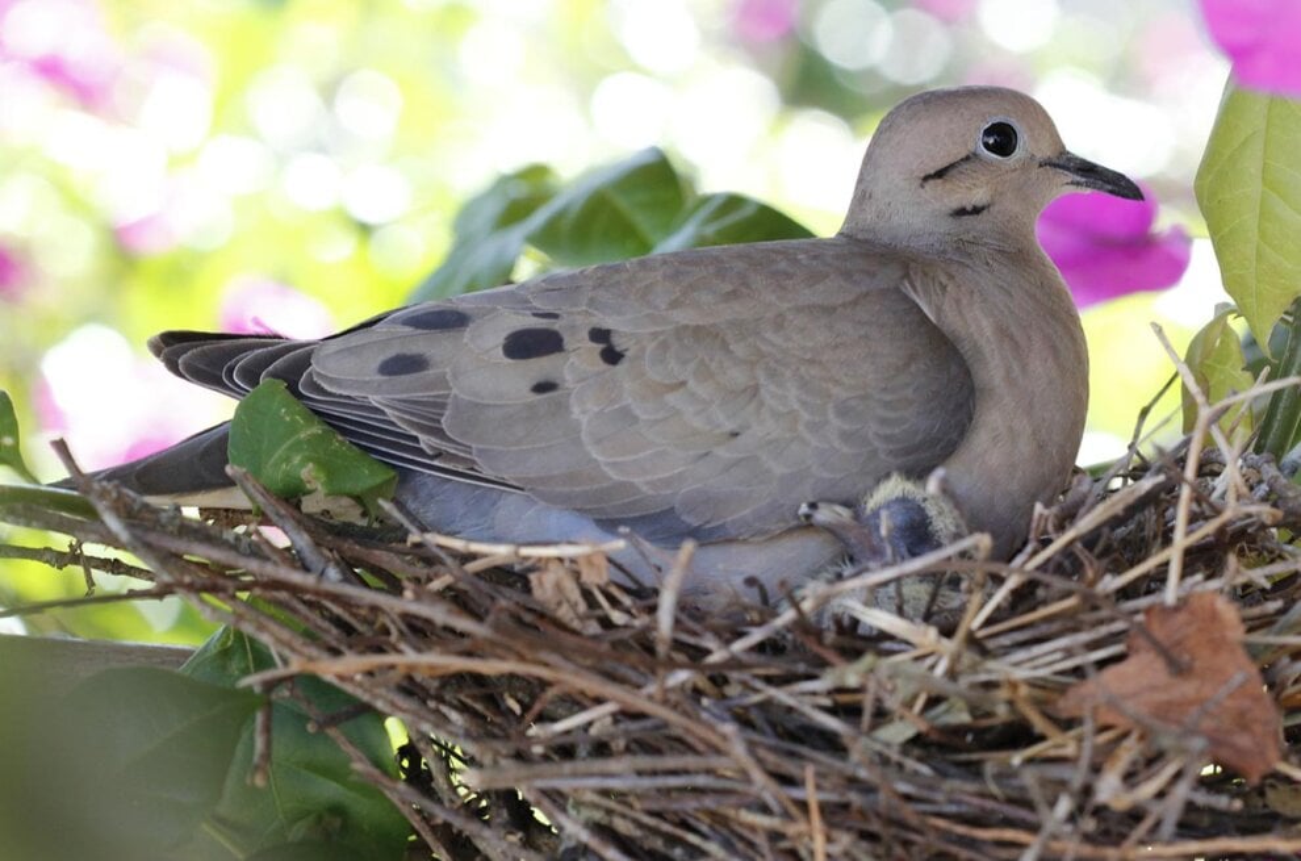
camera depth of the adult dove seen at (728, 371): 18 in.
